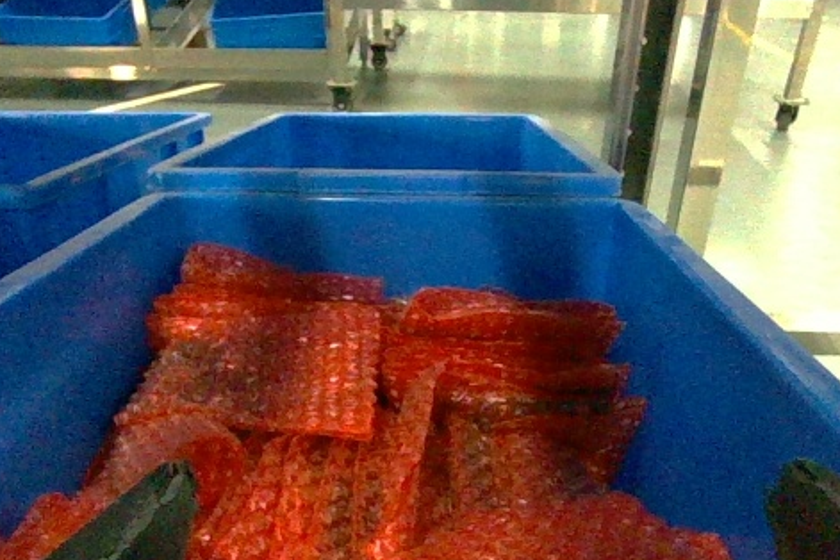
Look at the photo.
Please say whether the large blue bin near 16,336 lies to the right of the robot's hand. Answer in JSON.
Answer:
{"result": false}
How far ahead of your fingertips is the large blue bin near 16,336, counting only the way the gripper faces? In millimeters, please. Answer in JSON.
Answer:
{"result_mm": 197}
